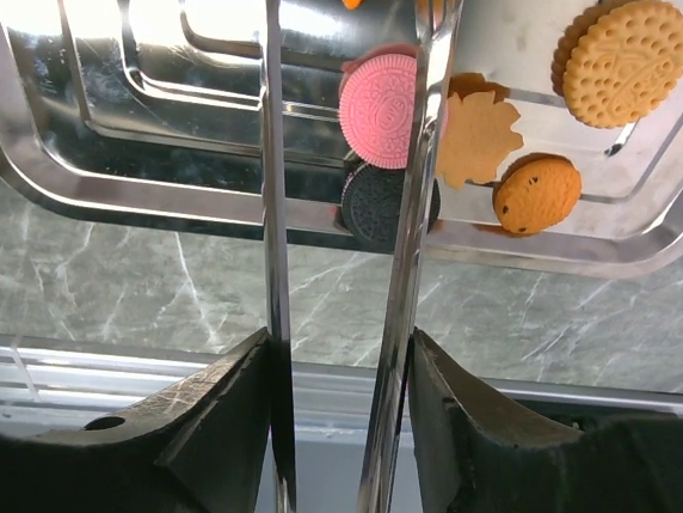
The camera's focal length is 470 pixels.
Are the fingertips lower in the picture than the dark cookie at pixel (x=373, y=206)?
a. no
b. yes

b

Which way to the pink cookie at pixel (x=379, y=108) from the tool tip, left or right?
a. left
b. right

b

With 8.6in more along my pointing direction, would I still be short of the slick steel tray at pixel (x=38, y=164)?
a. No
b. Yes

a

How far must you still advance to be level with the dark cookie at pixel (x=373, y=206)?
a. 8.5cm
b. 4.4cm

a

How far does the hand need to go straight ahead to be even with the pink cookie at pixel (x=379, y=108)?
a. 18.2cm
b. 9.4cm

b

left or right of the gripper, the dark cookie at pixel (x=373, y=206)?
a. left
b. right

b

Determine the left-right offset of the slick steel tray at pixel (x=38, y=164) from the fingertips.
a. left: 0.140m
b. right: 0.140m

a

